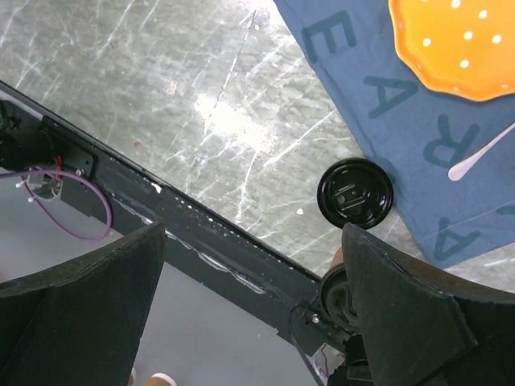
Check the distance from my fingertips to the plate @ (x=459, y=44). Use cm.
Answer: 32.8 centimeters.
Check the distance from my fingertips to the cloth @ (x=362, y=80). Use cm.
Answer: 29.4 centimeters.
